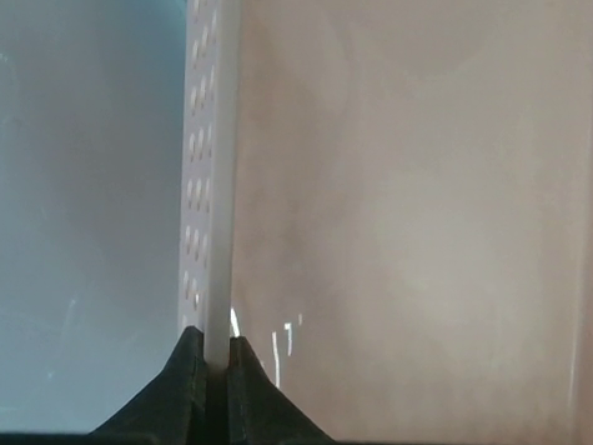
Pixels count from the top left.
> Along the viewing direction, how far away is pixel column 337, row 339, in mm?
211 millimeters
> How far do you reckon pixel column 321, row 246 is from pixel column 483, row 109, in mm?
91 millimeters
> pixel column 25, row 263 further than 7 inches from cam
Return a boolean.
true
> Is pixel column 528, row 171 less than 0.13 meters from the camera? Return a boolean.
false
